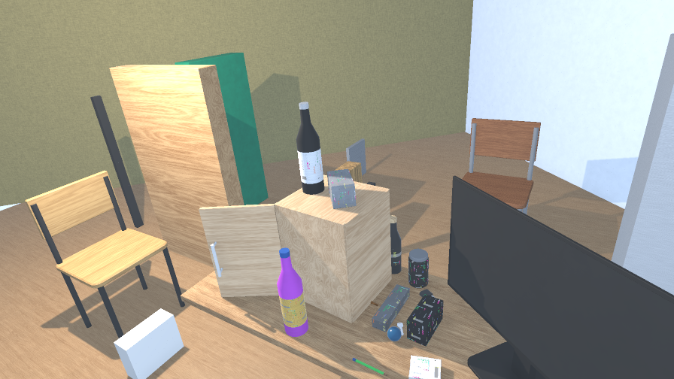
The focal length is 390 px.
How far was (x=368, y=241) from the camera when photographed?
4.087 ft

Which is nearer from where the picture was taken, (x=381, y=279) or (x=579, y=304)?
(x=579, y=304)

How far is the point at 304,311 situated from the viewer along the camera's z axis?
1.22 metres

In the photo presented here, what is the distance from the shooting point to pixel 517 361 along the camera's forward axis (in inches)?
40.18

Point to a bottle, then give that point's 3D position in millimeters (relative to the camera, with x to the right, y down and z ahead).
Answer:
(395, 247), at (214, 211, 1430)

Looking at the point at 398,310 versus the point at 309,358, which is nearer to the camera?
the point at 309,358

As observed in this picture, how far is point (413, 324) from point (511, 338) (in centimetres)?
27.0

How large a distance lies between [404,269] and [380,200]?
384 millimetres

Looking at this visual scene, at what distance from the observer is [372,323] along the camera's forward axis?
4.062ft

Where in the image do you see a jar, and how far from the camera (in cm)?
(418, 268), 135.3 cm

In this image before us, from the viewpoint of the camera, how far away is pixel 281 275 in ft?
3.81

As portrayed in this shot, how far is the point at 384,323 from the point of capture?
1.21 metres

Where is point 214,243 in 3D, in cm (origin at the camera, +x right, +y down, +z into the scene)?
(-41.5, 18.3, 132.3)

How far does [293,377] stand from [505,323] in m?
1.22

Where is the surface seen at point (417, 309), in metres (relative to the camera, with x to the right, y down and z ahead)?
(0.246, 0.368, 1.196)

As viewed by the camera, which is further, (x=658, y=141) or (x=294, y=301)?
(x=658, y=141)

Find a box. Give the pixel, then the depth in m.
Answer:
(390, 307), 1.265 m

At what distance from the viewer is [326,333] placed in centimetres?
123.7

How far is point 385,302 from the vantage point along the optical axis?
1289 millimetres

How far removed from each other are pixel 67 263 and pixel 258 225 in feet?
4.88
